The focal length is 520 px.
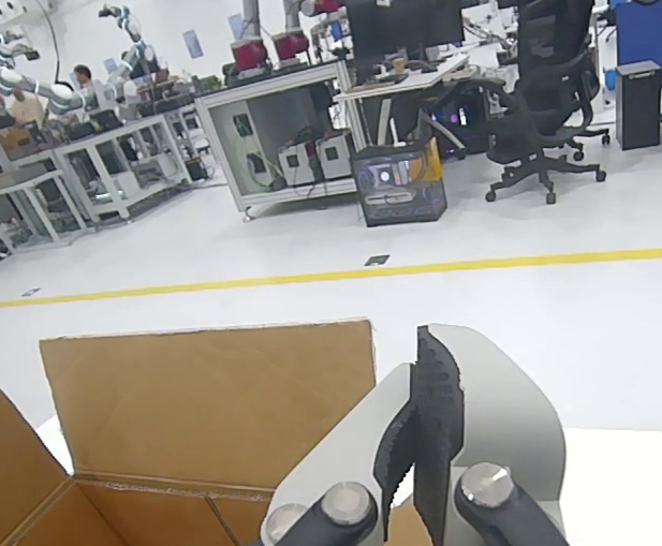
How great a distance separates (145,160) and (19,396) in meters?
3.490

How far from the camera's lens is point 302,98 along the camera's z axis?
158.88 inches

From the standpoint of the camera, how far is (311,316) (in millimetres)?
2409

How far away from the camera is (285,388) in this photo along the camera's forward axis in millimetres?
344

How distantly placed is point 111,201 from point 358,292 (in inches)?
138.59

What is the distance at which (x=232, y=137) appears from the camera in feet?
13.249

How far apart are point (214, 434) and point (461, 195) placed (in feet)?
10.472

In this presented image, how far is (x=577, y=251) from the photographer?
7.389 ft

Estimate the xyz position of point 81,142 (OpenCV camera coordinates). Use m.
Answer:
(-2.112, -1.068, 5.009)

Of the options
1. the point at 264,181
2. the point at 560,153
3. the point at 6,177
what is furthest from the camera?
the point at 6,177

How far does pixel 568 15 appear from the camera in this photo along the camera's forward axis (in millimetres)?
2698

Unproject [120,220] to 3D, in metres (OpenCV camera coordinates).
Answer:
(-1.973, -0.445, 5.399)

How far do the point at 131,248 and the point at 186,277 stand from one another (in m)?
1.173

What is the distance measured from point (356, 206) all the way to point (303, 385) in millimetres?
3458

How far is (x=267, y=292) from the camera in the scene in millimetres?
2825

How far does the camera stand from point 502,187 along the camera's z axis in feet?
10.231

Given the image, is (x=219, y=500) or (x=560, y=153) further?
(x=560, y=153)

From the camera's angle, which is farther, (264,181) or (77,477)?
(264,181)

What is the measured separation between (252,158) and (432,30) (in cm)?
151.8

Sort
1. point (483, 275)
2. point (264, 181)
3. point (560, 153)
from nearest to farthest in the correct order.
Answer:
point (483, 275) < point (560, 153) < point (264, 181)

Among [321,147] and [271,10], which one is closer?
[321,147]

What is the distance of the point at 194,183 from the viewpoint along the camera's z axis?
5.893 meters

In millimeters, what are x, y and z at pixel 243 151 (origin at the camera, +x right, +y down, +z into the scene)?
(-623, -830, 4043)
